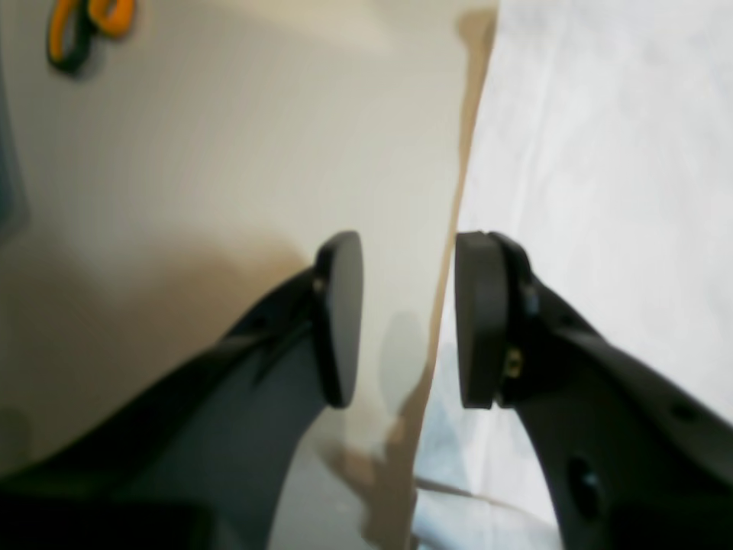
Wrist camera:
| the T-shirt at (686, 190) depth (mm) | 156 |
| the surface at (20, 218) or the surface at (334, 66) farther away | surface at (20, 218) |
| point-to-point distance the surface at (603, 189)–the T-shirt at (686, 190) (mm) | 32 |
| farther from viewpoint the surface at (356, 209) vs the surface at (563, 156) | surface at (356, 209) |
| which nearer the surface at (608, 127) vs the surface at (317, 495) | surface at (608, 127) |
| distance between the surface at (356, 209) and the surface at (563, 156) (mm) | 104 |
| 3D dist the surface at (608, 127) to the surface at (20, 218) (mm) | 356 |
